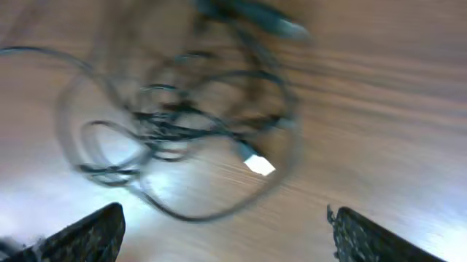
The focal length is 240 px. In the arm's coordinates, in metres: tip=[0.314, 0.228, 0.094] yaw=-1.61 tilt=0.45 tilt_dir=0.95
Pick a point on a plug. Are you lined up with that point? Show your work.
Plug: at (260, 166)
Spot straight below the gripper: (281, 151)
Offset right in the picture ≈ -0.016 m
Offset up in the picture ≈ -0.015 m
Picture right, in the arm's axes = (cos(yaw), sin(yaw)) = (cos(-1.61), sin(-1.61)) = (-0.039, -0.999)
Picture up, in the arm's axes = (-sin(yaw), cos(yaw)) = (0.999, -0.039)
Move = offset right × picture right + offset up × picture up = -0.016 × (-0.039, -0.999) + (-0.015) × (0.999, -0.039) = (-0.014, 0.017) m
New position = tip + move = (0.314, 0.228) + (-0.014, 0.017) = (0.300, 0.245) m
Length of the move = √((-0.014)² + 0.017²) = 0.022 m
Lined up (within 0.02 m)? 0.022 ≥ 0.02, so no
